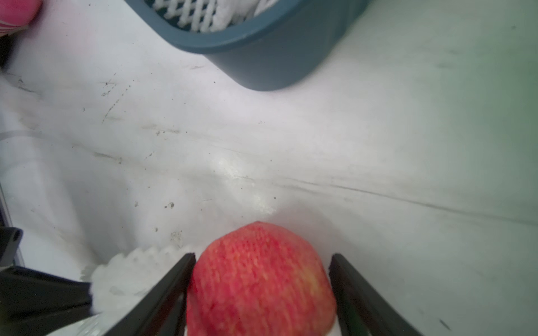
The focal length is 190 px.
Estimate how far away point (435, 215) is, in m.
0.092
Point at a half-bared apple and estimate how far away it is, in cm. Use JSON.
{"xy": [261, 288], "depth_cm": 7.0}
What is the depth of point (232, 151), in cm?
13.3
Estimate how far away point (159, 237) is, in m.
0.148
